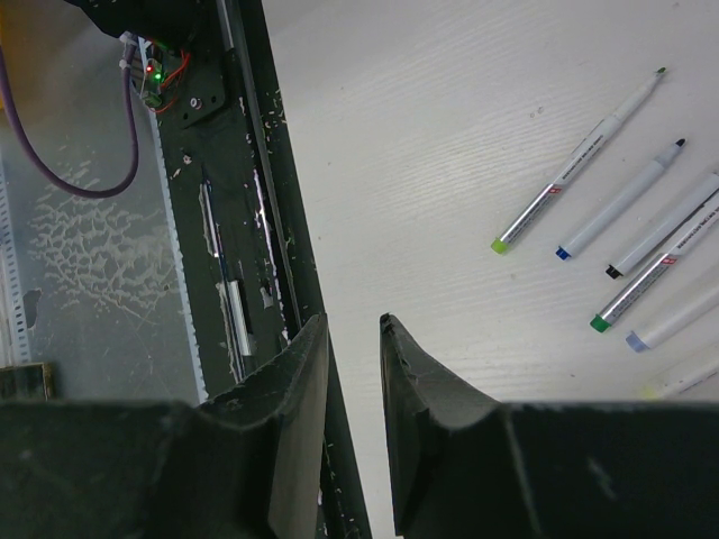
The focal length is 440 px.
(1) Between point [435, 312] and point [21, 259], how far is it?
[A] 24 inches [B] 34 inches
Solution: A
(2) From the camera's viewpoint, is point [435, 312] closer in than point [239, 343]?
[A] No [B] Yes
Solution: B
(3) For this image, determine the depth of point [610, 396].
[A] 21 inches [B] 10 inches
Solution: B
